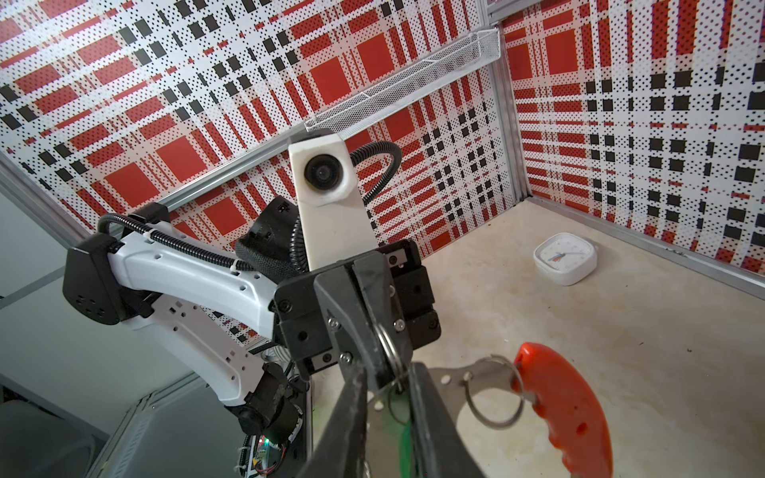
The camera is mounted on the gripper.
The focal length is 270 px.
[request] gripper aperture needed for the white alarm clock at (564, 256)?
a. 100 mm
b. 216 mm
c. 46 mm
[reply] a. 100 mm
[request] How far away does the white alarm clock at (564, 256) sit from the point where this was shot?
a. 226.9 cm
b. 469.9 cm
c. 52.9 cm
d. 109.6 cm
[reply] c. 52.9 cm
